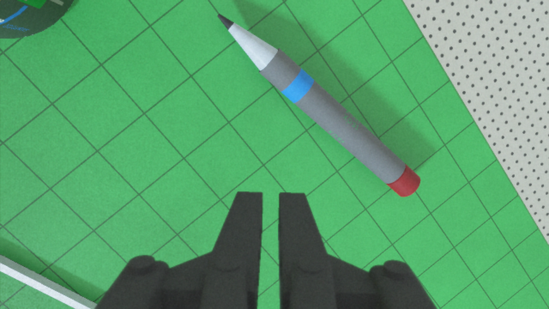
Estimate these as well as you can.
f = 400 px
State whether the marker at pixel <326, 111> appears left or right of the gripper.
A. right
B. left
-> A.
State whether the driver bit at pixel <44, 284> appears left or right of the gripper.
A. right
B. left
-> B.
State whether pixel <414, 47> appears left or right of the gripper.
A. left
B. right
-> B.
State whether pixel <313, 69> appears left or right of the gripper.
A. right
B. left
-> A.
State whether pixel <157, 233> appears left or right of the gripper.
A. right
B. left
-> B.
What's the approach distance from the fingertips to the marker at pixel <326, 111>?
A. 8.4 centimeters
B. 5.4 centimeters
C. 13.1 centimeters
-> A.
